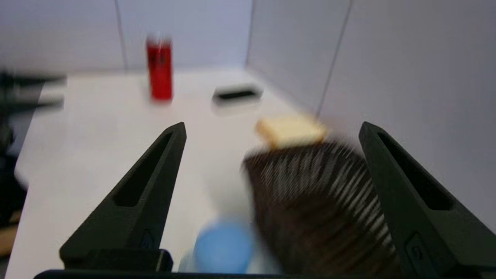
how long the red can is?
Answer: Approximately 6.0 inches
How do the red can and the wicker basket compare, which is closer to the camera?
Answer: The wicker basket
